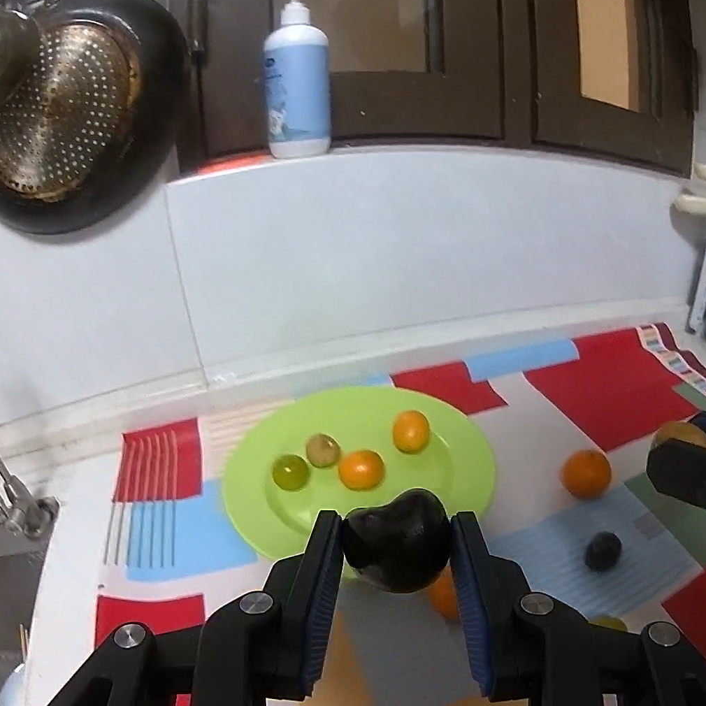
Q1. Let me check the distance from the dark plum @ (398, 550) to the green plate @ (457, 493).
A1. 22.1 centimeters

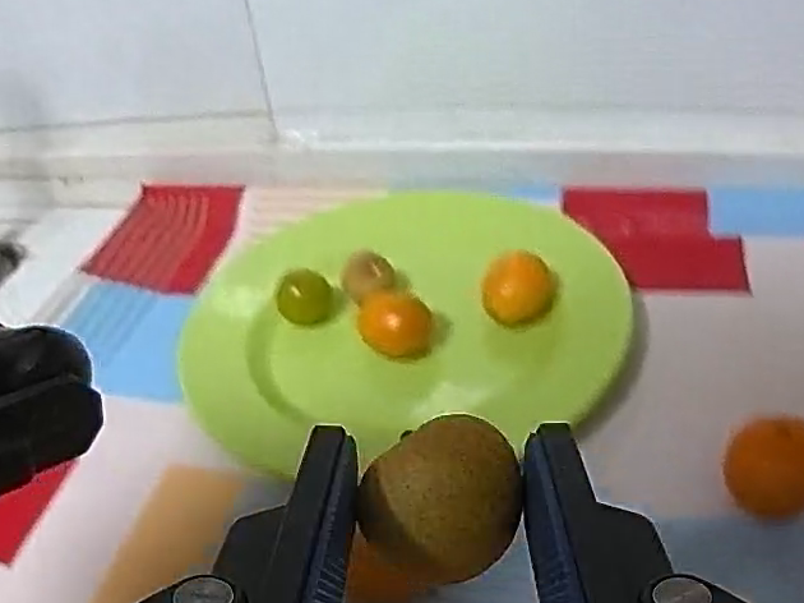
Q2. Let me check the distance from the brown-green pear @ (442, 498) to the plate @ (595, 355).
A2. 23.7 centimeters

